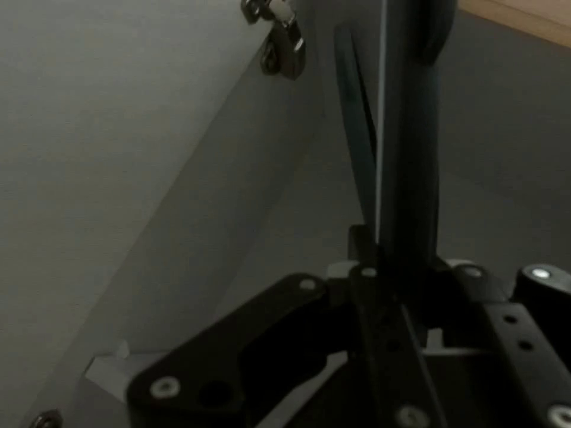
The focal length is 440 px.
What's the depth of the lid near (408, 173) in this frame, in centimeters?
about 12cm
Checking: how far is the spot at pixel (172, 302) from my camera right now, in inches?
about 16in
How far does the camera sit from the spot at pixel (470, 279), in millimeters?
about 123mm
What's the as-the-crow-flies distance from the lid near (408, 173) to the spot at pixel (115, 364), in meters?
about 0.31m
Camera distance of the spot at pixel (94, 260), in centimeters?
about 29cm
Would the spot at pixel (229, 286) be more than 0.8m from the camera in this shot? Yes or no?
no
